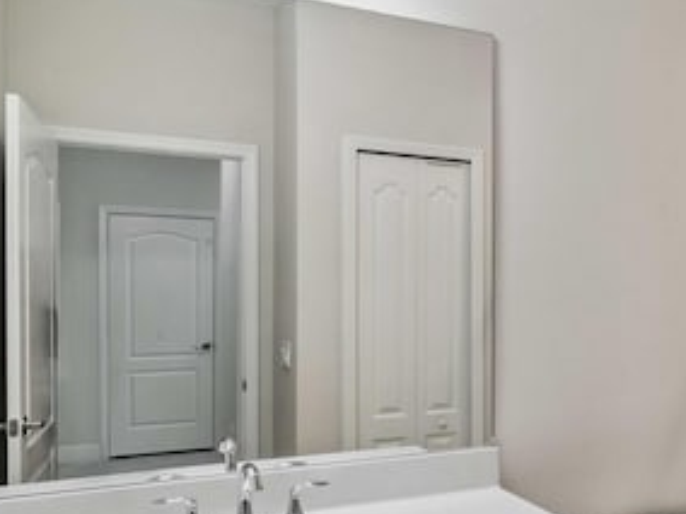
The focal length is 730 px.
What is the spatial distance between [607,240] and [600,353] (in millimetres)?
306

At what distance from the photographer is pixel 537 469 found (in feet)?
5.79

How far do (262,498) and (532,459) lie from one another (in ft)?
2.21

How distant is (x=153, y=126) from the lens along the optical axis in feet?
5.19

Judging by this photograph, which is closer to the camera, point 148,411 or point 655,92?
point 148,411

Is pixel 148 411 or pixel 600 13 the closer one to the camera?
pixel 148 411

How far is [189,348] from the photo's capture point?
5.21ft

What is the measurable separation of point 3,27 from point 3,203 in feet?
1.07

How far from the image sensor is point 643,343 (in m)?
1.87

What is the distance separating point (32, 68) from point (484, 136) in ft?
3.05

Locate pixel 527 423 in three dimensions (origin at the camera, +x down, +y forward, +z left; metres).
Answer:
(0.42, 1.77, -0.47)

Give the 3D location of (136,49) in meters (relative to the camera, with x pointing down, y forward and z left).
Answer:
(-0.40, 1.58, 0.38)

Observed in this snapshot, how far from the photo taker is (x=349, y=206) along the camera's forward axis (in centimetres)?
167

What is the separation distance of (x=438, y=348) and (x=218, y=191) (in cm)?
59

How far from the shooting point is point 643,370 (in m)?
1.87

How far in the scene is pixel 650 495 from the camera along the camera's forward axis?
1852 mm

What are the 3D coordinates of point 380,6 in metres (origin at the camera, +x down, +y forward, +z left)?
(-0.57, 1.72, -0.10)

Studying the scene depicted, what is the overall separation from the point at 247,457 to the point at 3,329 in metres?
0.50

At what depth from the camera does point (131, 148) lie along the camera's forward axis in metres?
1.57

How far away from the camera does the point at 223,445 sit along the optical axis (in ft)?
5.16

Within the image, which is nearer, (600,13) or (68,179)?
(68,179)
